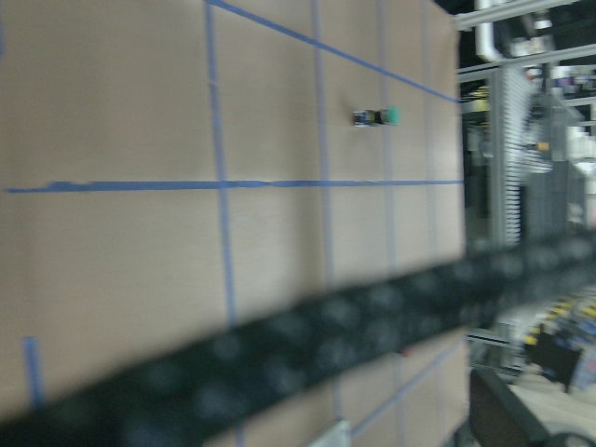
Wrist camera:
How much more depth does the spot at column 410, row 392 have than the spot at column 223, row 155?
43.3cm.
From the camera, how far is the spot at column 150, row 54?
48.4cm.
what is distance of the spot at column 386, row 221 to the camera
95.1cm.
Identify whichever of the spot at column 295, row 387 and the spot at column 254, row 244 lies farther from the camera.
The spot at column 254, row 244.
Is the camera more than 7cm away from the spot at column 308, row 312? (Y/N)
Y.
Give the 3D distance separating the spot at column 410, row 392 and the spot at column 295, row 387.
94.3cm.
